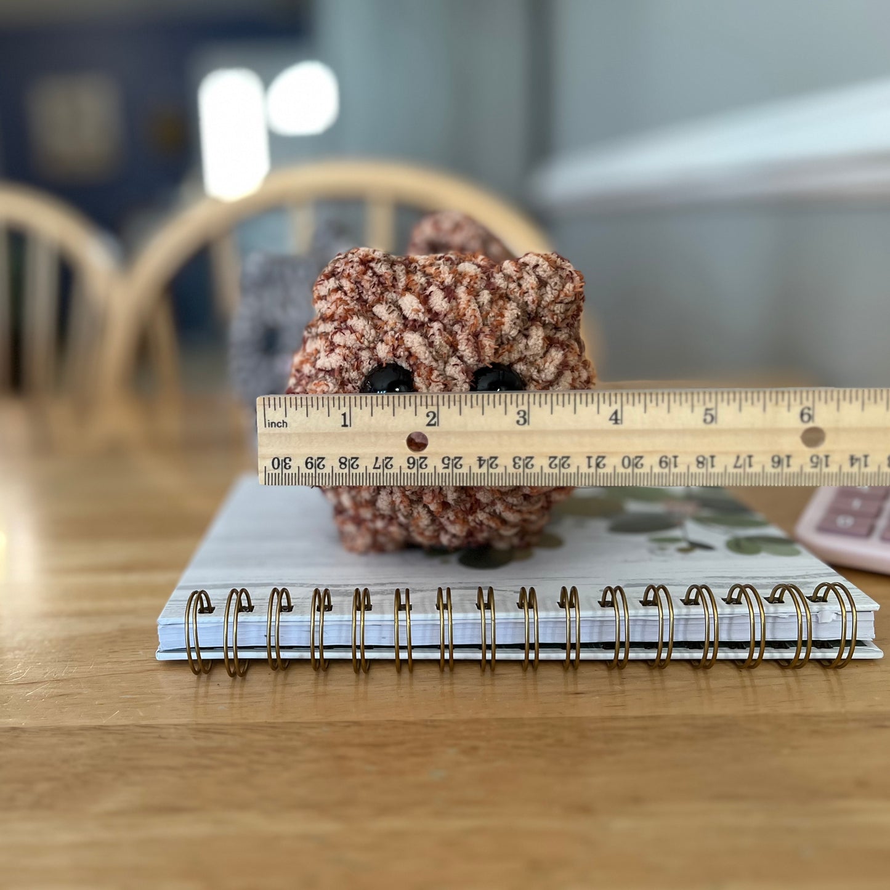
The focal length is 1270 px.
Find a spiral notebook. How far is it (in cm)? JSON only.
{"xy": [514, 594], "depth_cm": 35.1}
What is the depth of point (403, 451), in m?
0.336
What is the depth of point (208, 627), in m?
0.339
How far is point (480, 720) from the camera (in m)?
0.315
